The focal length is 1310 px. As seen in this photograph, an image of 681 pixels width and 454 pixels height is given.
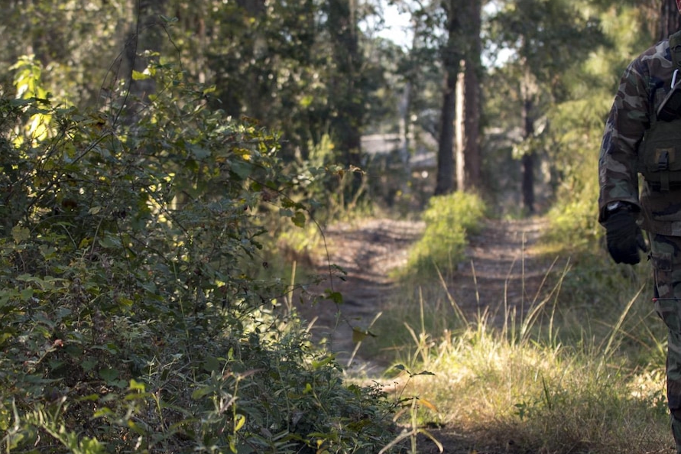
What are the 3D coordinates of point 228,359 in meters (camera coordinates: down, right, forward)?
(0.45, -0.38, 4.44)

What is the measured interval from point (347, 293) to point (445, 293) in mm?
2979

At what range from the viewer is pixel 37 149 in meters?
5.34

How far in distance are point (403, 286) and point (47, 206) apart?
800 centimetres

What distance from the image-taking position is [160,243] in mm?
5165

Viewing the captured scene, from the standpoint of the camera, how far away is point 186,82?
257 inches

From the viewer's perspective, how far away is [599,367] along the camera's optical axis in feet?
24.3

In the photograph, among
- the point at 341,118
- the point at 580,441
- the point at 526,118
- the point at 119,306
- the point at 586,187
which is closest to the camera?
the point at 119,306

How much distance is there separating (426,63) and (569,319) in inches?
559

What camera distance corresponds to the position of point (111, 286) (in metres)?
4.73

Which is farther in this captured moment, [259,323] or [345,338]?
[345,338]

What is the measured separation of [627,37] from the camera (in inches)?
849

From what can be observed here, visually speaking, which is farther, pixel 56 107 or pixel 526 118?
pixel 526 118

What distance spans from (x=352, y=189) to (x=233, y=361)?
62.3 ft

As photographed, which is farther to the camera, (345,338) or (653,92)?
(345,338)

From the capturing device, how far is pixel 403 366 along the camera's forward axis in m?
5.50

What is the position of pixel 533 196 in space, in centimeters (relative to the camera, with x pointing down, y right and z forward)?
(-132, 830, 5611)

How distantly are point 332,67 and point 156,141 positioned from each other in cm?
1377

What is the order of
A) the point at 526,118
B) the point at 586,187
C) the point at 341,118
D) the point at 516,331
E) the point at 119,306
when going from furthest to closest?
the point at 526,118 → the point at 341,118 → the point at 586,187 → the point at 516,331 → the point at 119,306

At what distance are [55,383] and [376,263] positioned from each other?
12.2 metres

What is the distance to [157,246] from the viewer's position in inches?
203

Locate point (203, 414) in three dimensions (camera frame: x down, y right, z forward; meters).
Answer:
(0.57, -0.42, 4.01)

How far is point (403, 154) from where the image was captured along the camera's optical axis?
59130 mm
